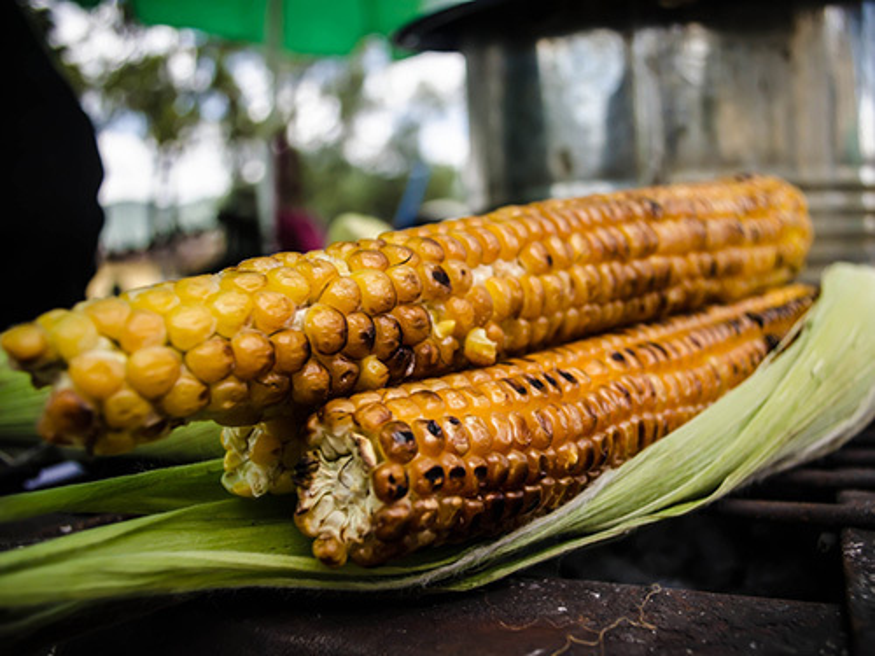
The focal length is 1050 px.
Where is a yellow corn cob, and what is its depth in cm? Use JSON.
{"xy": [518, 432], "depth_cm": 29.2}
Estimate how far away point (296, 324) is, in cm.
27.4
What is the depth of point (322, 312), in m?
0.276
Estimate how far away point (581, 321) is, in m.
0.357
